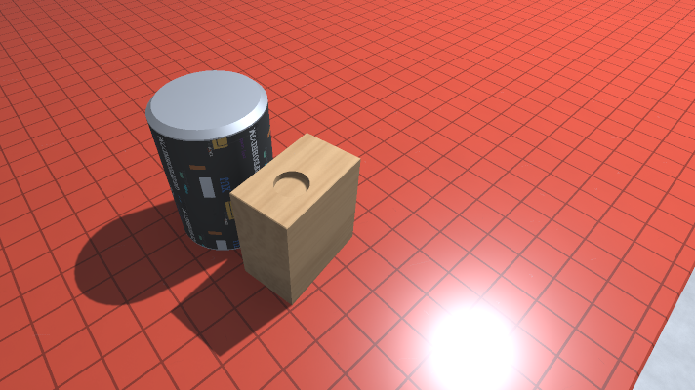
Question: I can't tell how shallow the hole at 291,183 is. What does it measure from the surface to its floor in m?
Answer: ~0.004 meters

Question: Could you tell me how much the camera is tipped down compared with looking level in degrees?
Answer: ~46°

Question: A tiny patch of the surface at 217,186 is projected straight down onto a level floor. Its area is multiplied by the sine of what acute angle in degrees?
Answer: ~0°

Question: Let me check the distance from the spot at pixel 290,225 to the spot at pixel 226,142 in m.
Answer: ~0.060 meters

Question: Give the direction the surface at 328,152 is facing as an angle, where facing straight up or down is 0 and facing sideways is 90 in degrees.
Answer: ~0°

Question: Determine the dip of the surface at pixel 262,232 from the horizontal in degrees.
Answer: ~90°

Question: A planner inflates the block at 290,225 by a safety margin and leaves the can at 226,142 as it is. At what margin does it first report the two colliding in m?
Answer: ~0.008 meters

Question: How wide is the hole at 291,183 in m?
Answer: ~0.022 meters

